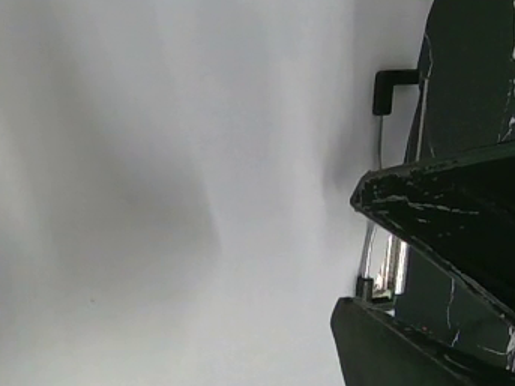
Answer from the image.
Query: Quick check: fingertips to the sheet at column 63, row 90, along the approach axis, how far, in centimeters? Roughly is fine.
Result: 5
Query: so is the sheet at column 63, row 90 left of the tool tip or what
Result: Yes
